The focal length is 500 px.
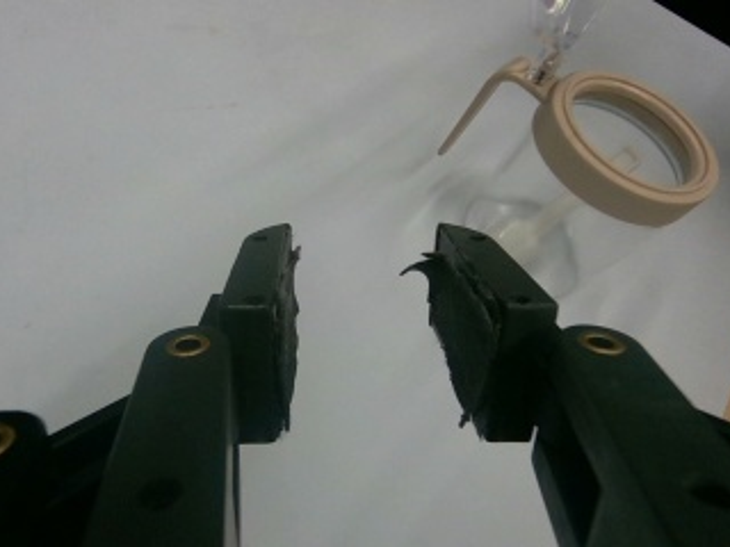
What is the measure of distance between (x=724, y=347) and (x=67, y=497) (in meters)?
0.36

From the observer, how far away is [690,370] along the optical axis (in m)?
0.29

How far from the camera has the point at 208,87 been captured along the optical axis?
0.30 m

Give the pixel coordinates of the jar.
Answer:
[630, 172]

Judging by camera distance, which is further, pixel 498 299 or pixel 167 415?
pixel 498 299

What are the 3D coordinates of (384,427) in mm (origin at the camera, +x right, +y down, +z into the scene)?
(8, 69, 222)

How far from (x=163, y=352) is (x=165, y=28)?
31.4 centimetres

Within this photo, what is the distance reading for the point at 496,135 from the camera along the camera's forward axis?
0.35 meters

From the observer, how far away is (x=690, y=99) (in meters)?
0.46

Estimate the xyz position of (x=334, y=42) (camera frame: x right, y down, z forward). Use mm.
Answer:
(-23, -168, 357)

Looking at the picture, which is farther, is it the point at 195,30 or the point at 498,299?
the point at 195,30

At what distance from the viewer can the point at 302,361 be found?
0.23 m

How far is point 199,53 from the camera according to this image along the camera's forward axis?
1.018 feet

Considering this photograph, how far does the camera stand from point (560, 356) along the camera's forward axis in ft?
0.25

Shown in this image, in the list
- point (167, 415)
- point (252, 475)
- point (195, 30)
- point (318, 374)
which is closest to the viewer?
point (167, 415)

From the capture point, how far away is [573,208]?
242 millimetres

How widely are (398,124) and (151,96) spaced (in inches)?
6.07

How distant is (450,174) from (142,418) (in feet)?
0.94
